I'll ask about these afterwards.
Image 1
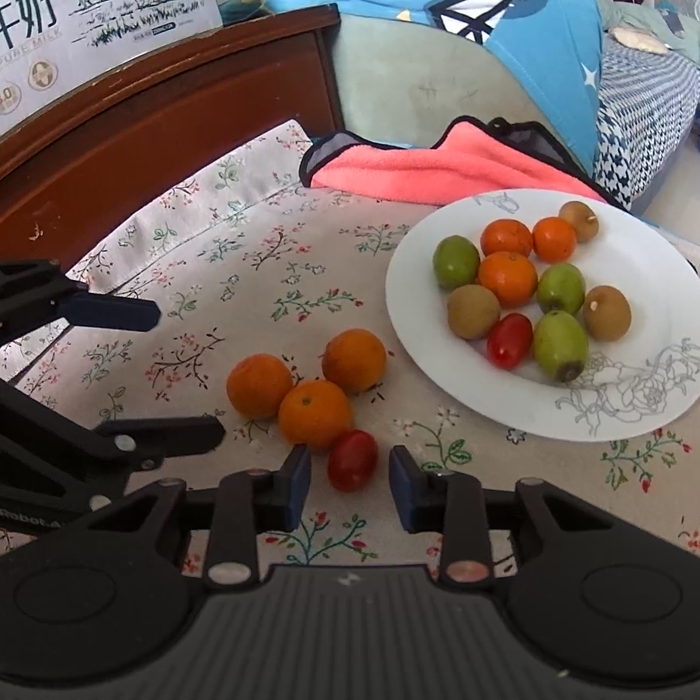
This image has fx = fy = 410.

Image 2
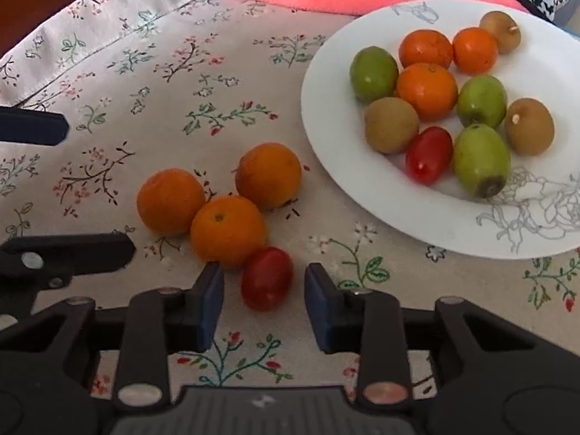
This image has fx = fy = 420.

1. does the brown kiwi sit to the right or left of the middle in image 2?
Right.
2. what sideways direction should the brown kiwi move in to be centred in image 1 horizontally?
Left.
